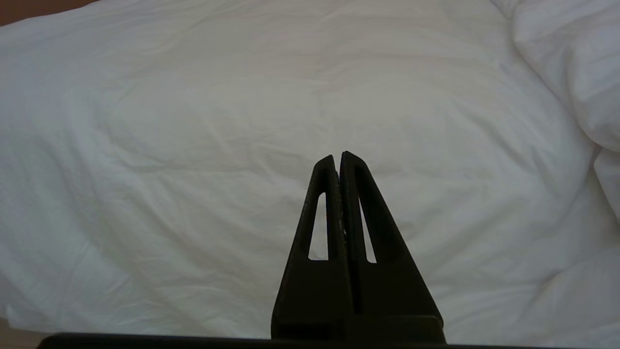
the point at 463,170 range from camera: 41 centimeters
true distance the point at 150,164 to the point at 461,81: 46 centimeters
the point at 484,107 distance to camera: 42 centimeters
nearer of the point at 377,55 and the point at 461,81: the point at 461,81
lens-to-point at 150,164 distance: 43 centimeters
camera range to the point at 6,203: 45 centimeters
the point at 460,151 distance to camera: 41 centimeters
